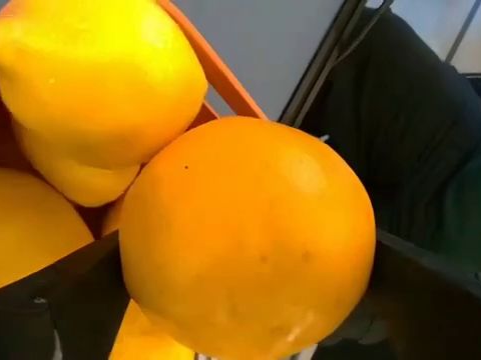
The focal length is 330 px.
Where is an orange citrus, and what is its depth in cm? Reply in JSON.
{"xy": [247, 235], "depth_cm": 7.0}
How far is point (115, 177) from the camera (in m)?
0.107
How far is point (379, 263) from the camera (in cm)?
8.0
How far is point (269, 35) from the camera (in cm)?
22.6
